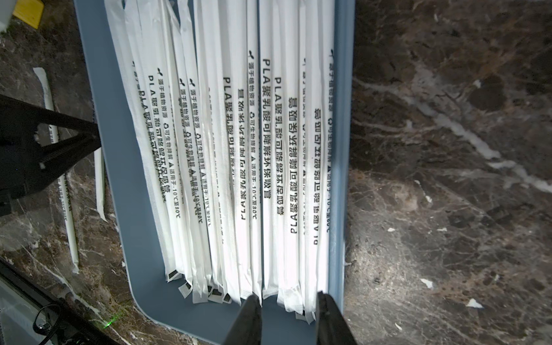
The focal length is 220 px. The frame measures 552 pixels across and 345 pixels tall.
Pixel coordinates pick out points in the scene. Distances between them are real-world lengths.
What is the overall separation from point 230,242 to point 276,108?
0.361 feet

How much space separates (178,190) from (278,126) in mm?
108

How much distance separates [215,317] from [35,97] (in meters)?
0.320

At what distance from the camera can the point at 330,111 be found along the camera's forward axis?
5.61 inches

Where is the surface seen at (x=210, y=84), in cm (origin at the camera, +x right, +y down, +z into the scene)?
(-4.8, -6.1, 16.7)

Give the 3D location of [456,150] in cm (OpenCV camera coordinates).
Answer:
(10.6, -1.2, 12.5)

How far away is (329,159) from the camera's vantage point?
0.487ft

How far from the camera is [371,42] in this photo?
0.132 meters

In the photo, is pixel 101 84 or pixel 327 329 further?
pixel 101 84

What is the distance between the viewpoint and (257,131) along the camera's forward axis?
16.5 cm

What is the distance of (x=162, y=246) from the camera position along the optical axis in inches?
8.34

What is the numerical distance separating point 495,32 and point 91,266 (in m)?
0.449

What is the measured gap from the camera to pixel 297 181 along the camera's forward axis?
0.526 feet

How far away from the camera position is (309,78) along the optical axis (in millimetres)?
143

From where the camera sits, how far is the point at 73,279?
1.085 ft

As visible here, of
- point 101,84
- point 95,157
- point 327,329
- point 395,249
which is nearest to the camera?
point 327,329

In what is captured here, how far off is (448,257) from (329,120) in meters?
0.112

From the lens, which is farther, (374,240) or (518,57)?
(374,240)

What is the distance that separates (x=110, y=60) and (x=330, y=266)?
0.221 metres

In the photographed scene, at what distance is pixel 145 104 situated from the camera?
18.7 centimetres

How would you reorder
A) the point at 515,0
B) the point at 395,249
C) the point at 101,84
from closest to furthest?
the point at 515,0
the point at 395,249
the point at 101,84

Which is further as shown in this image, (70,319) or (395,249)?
(70,319)

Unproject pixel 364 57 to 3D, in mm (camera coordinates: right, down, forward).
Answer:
(55, -66, 135)
